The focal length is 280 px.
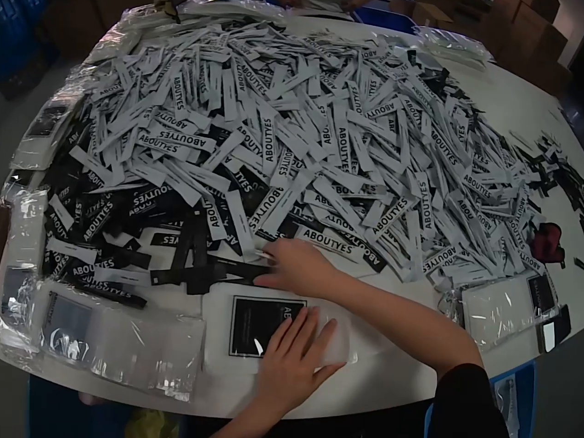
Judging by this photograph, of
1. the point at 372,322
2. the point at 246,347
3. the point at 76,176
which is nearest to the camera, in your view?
the point at 372,322

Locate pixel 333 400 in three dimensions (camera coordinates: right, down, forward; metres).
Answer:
(0.068, 0.259, 0.342)

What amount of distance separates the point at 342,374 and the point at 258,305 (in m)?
0.159

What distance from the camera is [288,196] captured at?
45.5cm

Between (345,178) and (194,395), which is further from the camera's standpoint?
(345,178)

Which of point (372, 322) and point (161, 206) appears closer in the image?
point (372, 322)

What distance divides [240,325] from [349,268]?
0.202m

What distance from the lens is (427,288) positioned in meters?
0.439

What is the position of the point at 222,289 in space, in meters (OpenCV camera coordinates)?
(-0.099, 0.101, 0.386)

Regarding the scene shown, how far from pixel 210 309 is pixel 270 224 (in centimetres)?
16.5

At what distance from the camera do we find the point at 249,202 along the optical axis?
0.459 m

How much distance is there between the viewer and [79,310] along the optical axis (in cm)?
31.3

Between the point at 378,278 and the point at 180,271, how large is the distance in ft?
1.054

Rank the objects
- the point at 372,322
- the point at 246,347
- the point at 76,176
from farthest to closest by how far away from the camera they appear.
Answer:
1. the point at 76,176
2. the point at 246,347
3. the point at 372,322

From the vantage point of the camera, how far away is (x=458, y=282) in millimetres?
431

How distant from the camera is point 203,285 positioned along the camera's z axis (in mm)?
393

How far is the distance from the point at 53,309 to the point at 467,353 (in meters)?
0.590

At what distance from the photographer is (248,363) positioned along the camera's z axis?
34.4cm

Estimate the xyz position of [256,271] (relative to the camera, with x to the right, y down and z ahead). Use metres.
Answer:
(-0.055, 0.081, 0.429)

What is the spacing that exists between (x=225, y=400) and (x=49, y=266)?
38.4cm

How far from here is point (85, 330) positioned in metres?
0.303

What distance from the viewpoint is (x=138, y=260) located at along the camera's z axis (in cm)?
39.9
